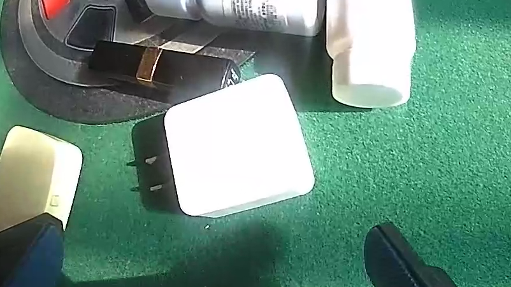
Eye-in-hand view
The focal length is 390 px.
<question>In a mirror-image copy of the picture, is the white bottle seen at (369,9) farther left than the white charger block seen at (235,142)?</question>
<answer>Yes</answer>
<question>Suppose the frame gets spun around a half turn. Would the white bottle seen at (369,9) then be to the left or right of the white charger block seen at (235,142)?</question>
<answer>Left</answer>
